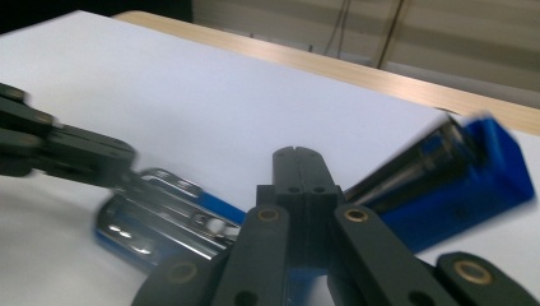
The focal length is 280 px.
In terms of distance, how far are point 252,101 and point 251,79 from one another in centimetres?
4.3

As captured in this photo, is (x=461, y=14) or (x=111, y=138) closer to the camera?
(x=111, y=138)

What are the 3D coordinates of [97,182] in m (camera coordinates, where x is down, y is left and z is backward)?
(0.017, 0.095, -0.151)

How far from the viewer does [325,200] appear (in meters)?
0.076

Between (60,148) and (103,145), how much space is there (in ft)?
0.062

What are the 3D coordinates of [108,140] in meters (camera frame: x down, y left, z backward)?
(-0.007, 0.089, -0.153)

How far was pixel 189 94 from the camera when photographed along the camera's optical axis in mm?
282

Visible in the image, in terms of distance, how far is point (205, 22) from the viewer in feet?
4.967

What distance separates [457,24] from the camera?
1.156 metres

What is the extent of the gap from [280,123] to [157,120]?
0.112 m

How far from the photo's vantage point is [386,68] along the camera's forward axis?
1.364 m

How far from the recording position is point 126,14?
1.611 ft

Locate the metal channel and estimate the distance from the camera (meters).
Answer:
(161, 230), 0.149 meters

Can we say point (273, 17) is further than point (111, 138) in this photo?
Yes

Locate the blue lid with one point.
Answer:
(475,182)

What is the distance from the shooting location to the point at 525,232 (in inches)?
7.21

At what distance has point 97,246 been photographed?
163 millimetres

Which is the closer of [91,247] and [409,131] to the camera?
[91,247]

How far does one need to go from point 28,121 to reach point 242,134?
14.2 cm
